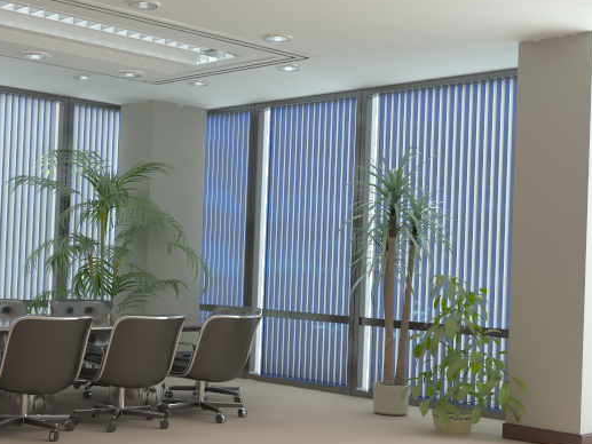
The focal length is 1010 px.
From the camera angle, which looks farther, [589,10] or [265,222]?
[265,222]

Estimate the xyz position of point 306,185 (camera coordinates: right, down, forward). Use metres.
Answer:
(0.10, -0.38, 10.73)

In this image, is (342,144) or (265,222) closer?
(342,144)

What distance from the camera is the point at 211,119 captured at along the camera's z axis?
39.1ft

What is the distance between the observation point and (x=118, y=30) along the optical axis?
7892 millimetres

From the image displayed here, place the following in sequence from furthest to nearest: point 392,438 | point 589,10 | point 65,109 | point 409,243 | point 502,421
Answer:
point 65,109, point 409,243, point 502,421, point 392,438, point 589,10

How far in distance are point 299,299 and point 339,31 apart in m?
3.80

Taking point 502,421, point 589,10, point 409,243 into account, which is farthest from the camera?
point 409,243

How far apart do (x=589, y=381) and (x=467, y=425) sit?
38.1 inches

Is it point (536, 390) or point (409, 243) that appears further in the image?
point (409, 243)

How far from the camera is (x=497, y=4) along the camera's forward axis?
690 cm

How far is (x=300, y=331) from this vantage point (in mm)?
10688

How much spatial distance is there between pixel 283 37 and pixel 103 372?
2915 mm

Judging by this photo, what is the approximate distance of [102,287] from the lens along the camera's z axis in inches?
406

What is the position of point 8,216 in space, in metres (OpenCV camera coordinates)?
(-3.09, -0.06, 10.65)

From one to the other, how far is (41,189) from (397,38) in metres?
4.15

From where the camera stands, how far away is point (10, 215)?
34.8 ft

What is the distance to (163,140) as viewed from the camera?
36.7 feet

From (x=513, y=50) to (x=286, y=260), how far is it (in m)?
3.59

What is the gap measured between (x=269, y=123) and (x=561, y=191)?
4.26 meters

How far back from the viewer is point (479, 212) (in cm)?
935

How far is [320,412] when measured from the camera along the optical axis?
28.7ft

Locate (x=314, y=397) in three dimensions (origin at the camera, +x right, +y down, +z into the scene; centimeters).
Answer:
(17, 169, 974)
